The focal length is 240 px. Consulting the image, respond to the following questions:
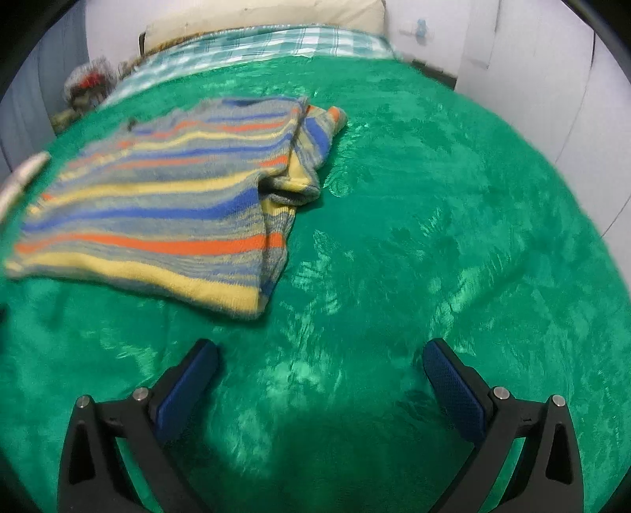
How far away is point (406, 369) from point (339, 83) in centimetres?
44.5

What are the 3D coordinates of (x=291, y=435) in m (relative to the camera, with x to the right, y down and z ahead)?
(-0.010, 0.064, 0.077)

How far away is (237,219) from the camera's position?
128mm

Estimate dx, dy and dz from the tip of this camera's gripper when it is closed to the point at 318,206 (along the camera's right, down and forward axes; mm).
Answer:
(-1, -74, 17)

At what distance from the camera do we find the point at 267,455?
72mm

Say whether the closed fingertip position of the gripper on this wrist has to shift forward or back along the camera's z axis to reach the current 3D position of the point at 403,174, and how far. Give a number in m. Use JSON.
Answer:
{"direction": "forward", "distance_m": 0.038}

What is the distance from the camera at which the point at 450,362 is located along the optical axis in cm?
7.7

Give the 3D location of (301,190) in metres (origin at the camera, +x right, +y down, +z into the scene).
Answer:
(-0.010, -0.047, 0.142)

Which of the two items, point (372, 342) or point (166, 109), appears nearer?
point (372, 342)

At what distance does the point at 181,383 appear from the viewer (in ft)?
0.224

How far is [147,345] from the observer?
0.094m

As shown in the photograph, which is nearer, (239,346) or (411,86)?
(239,346)

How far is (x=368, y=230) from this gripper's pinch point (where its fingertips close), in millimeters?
64

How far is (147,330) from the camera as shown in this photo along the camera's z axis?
9.8 cm

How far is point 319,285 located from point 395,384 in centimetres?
5.7

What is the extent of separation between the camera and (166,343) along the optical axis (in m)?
0.096

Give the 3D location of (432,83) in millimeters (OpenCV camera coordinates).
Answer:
(295, -473, 440)

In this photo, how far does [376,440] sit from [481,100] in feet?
5.949

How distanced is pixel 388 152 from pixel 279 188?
0.105 meters

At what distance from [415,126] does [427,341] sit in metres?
0.240

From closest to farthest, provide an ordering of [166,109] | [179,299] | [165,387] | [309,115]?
1. [165,387]
2. [179,299]
3. [309,115]
4. [166,109]

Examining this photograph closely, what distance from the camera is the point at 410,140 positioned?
202mm

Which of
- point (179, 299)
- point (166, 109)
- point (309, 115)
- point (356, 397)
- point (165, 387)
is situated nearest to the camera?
point (165, 387)

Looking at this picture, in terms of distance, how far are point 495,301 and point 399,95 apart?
1.193ft

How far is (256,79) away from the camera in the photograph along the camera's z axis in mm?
391

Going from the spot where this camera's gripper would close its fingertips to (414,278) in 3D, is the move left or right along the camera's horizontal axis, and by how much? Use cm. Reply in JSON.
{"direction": "right", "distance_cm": 4.7}
